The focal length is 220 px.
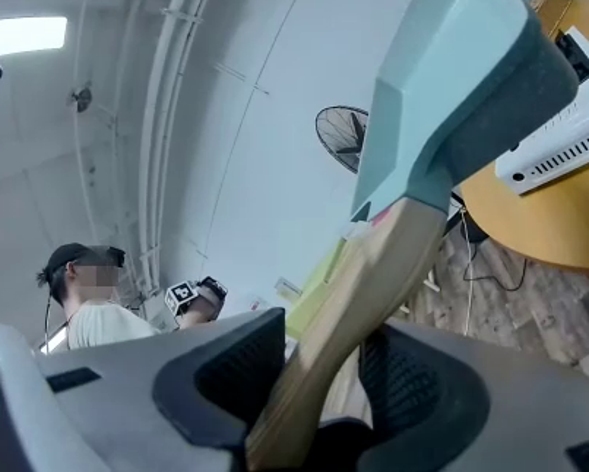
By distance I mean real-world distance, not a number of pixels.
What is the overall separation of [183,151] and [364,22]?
2.16 meters

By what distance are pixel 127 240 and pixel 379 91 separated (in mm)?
3748

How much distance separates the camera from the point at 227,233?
8.826ft

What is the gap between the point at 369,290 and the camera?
81 millimetres

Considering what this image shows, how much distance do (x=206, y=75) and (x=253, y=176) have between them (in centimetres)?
105.7

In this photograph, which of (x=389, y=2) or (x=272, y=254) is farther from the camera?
(x=272, y=254)

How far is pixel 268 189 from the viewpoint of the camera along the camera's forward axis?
81.89 inches

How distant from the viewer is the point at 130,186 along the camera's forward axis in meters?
2.41

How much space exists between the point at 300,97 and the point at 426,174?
5.724 feet

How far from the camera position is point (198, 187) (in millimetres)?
2462

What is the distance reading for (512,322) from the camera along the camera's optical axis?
721mm

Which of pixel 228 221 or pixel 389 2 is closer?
pixel 389 2

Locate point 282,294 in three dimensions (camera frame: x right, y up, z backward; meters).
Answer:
(-0.119, -0.576, -2.194)

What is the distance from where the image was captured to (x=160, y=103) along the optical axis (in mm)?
1530

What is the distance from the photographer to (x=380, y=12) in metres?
0.91

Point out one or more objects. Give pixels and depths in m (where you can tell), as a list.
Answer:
- stove (573, 136)
- handle (348, 317): 0.082 m
- pan (458, 84)

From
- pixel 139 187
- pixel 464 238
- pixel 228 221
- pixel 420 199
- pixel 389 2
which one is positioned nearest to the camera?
pixel 420 199

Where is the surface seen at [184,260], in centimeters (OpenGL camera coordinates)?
(-177.5, -43.3, -350.7)
